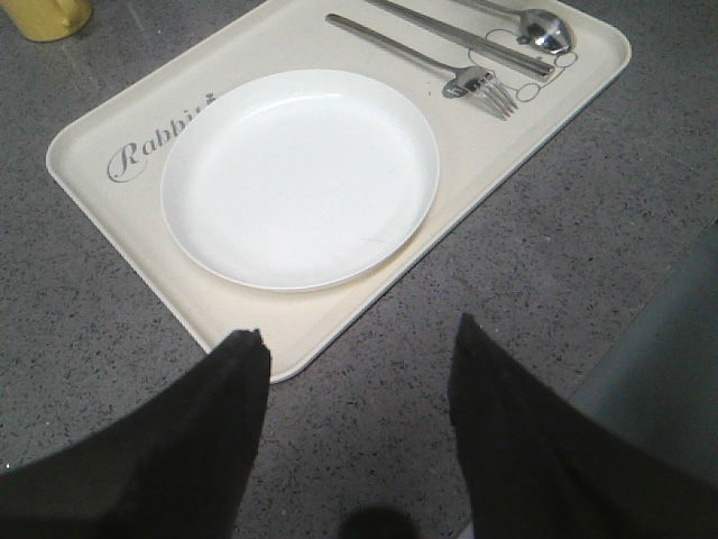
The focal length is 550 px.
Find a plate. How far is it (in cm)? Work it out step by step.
Pixel: (300, 180)
Edge pixels: (162, 180), (438, 180)
Size in pixels = 438 - 162 = 276 px
True size ≈ 18.2 cm
Depth = focal length × true size / size in pixels = 550 × 18.2 / 276 = 36.3 cm
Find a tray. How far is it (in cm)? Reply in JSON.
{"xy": [106, 157], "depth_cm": 40.9}
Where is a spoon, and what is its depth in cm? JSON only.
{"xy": [542, 28], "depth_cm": 42.9}
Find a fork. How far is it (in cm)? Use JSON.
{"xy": [475, 79], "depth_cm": 41.9}
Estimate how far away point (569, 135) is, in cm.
38.4
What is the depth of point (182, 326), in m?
0.332
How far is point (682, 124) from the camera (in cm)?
37.9
